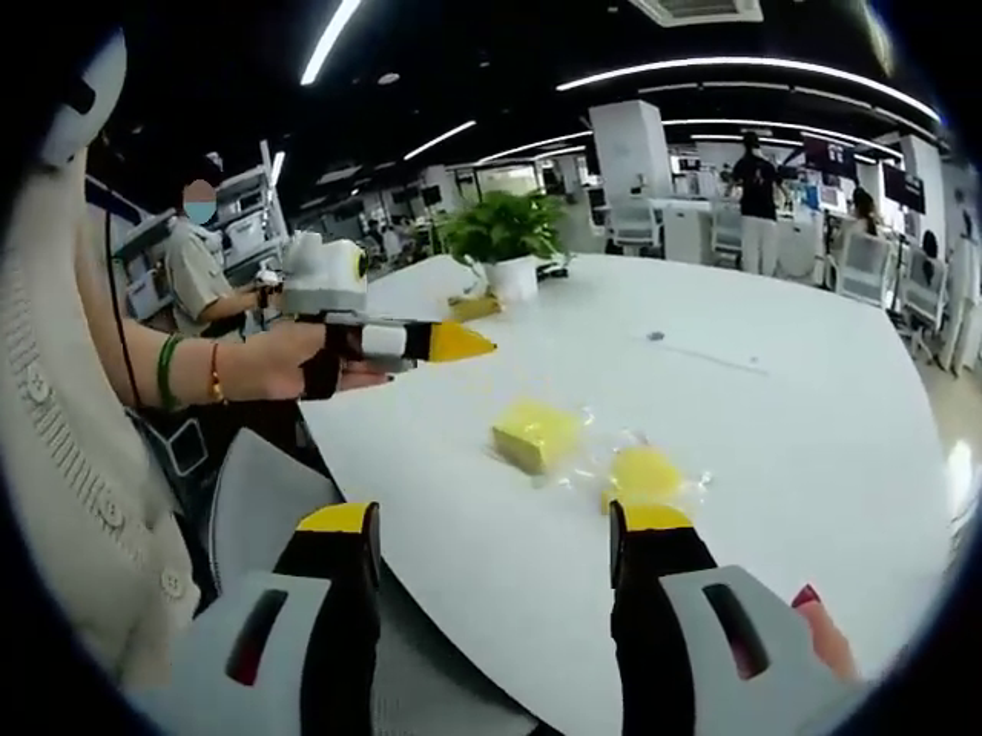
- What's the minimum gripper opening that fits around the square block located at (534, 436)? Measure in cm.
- 10.6 centimeters
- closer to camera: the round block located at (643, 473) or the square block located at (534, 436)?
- the round block
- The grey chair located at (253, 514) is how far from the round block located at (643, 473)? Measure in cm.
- 41.7 centimeters
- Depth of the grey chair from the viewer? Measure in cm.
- 24.3 centimeters
